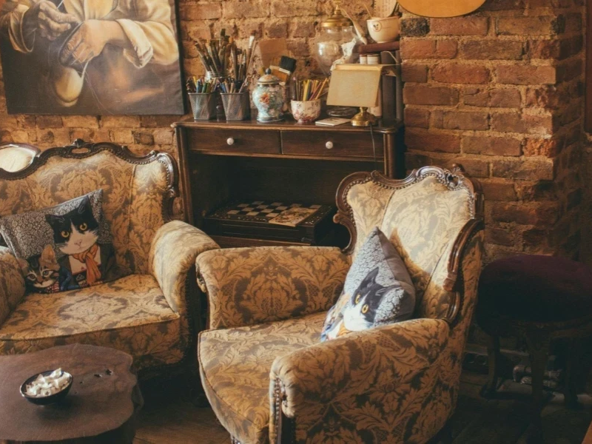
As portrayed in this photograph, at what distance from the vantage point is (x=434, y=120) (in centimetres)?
290

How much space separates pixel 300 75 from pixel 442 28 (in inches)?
33.6

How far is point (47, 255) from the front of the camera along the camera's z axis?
9.55 ft

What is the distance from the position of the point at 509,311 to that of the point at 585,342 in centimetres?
33

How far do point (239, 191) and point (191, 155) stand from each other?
0.45 m

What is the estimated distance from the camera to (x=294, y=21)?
11.2ft

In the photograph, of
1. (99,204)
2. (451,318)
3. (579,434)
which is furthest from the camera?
(99,204)

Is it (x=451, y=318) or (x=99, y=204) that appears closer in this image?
(x=451, y=318)

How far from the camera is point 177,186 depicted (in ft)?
10.2

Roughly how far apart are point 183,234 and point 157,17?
1.29 m

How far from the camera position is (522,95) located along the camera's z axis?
272 centimetres

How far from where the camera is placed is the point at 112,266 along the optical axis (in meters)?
3.03

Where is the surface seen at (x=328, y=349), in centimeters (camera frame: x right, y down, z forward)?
(8, 32, 189)

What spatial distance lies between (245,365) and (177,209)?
1.87 metres

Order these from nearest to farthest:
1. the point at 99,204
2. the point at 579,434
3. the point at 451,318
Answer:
the point at 451,318 → the point at 579,434 → the point at 99,204

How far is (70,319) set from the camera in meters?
2.69

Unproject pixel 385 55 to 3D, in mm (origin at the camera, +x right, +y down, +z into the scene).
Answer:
(350, -655, 2997)

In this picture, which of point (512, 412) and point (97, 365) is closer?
point (97, 365)

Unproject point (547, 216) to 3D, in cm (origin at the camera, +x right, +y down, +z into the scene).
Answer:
(93, -2, 283)

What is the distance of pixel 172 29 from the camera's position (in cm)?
362

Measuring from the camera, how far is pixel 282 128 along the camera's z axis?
307 cm

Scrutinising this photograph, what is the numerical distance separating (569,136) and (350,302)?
1218 mm
